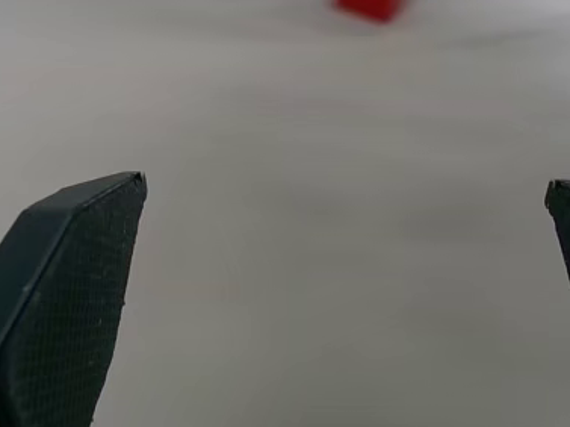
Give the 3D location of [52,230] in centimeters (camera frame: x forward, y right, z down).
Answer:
(7.3, -2.8, 0.2)

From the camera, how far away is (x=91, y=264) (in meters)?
0.08

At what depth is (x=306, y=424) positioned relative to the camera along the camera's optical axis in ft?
0.35

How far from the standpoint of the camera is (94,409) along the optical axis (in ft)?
0.26

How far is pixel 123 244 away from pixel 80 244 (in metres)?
0.02

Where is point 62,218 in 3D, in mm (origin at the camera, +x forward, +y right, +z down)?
(75, -27, 1)

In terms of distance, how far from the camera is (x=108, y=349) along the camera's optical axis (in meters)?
0.09

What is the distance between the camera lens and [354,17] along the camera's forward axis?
10.43 inches

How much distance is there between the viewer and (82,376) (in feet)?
0.25

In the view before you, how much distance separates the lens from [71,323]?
0.238 feet

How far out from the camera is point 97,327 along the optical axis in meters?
0.08

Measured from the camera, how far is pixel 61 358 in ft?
0.23

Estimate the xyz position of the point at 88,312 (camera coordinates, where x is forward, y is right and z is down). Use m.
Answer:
(0.077, -0.025, 0.012)
